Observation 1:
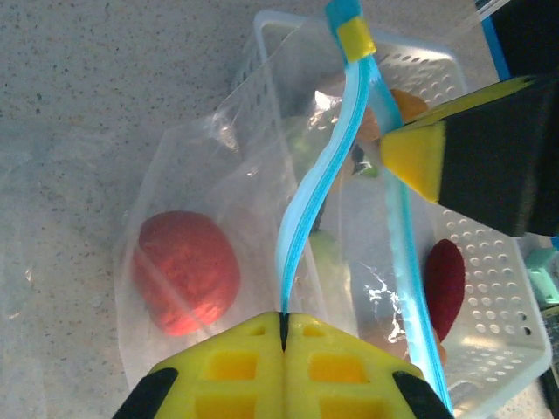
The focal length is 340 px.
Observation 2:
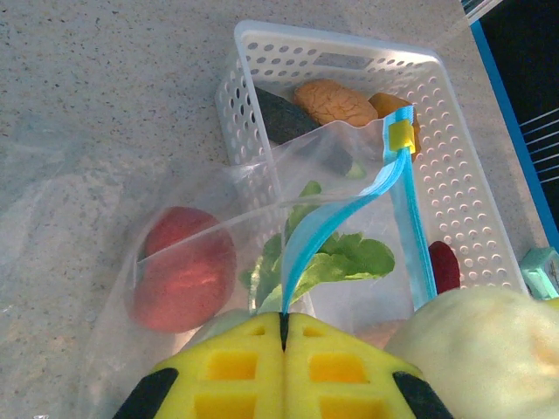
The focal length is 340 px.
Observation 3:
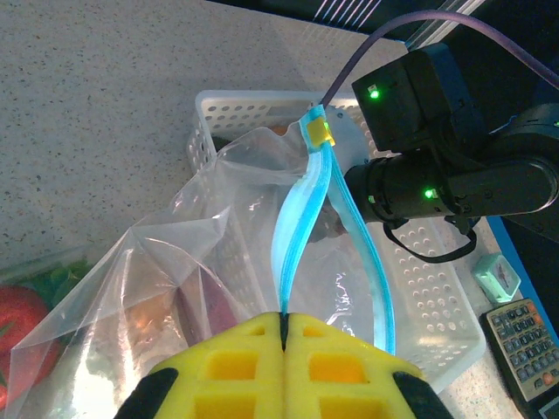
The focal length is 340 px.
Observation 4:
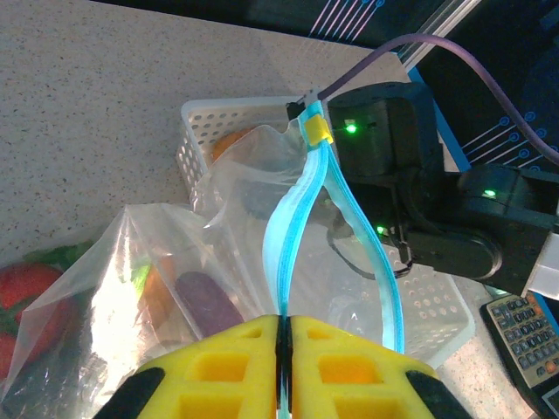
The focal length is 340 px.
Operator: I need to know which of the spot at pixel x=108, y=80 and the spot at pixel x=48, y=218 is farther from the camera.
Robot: spot at pixel x=108, y=80
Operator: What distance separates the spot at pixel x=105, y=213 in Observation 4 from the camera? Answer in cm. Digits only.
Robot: 34.3
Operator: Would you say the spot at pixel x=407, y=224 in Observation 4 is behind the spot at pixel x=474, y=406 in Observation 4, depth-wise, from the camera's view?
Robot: no
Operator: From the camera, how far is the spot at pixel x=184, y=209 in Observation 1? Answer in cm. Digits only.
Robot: 27.4
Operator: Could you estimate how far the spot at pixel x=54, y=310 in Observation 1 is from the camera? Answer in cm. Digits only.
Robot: 21.8
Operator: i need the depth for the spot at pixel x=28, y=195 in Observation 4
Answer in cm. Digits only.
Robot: 31.9
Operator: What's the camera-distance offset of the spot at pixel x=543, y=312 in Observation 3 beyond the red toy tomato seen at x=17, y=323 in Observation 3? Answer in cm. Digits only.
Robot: 37.4
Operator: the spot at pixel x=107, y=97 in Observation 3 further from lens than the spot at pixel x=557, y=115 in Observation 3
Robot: yes
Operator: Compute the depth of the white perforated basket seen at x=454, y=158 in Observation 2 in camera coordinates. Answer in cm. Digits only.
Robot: 37.8
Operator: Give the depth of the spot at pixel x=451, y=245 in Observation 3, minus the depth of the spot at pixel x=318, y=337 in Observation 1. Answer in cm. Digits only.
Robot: 47.1
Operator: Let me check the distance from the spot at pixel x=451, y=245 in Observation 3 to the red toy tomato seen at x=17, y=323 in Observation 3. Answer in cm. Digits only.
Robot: 55.8
